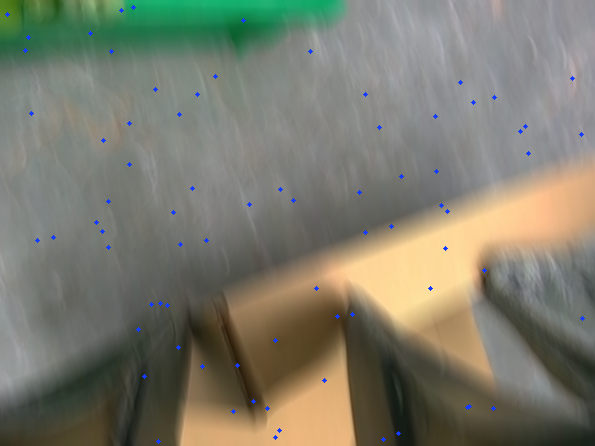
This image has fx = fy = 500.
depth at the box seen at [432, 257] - 0.18 metres
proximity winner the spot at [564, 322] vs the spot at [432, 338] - the spot at [564, 322]
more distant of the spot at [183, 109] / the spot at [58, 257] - the spot at [183, 109]
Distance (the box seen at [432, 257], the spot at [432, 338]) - 0.18 metres
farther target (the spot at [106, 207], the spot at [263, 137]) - the spot at [263, 137]
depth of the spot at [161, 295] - 0.25 metres
